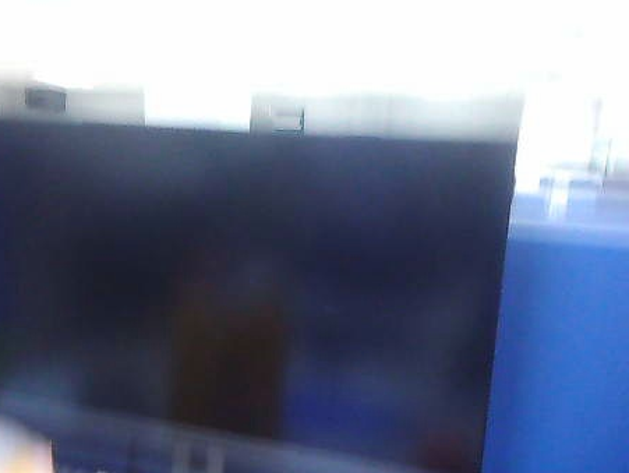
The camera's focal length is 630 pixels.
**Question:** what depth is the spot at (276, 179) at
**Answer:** Around 57.4 cm.

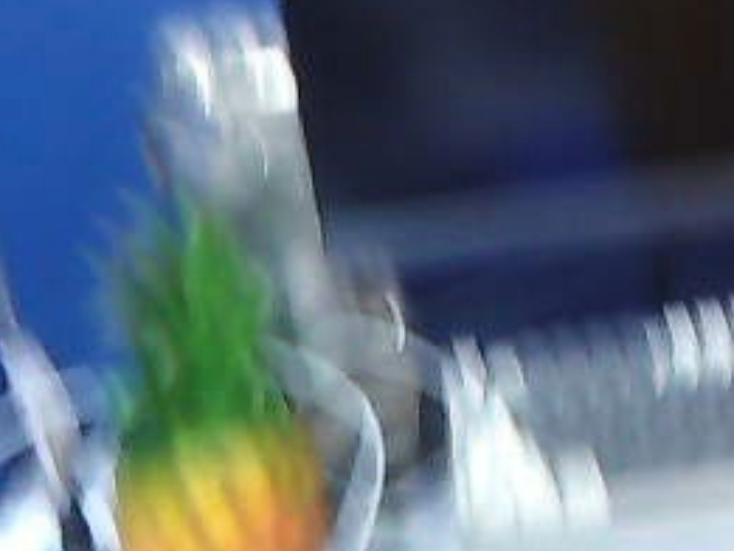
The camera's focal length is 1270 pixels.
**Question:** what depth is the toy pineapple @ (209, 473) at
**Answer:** Around 58.6 cm.

